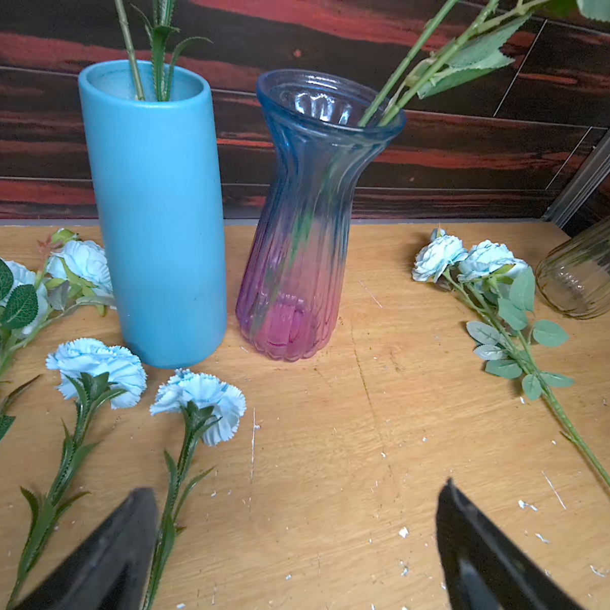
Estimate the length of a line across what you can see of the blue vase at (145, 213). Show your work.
Physical size ~ 8.1 cm
Edge pixels: (100, 220), (221, 204)
Apparent size = sqrt((221 - 100)**2 + (220 - 204)**2) = 122 px
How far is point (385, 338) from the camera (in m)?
0.39
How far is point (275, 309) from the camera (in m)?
0.30
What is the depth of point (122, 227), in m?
0.22
